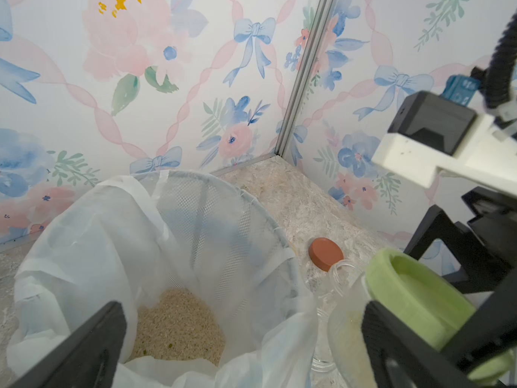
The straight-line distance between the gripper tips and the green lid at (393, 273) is 10.5 cm.
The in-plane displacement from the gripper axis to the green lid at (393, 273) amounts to 8.9 cm to the right and 3.3 cm down.
